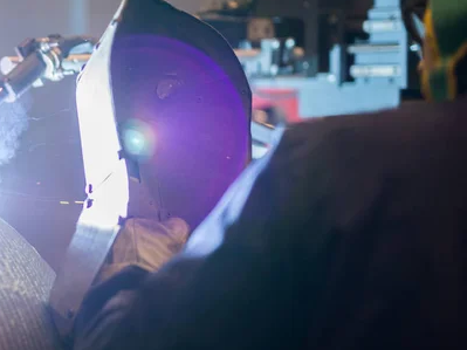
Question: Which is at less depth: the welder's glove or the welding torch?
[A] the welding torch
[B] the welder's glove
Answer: [B] the welder's glove

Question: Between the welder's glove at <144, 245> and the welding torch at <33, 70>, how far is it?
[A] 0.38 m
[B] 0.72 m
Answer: [A] 0.38 m

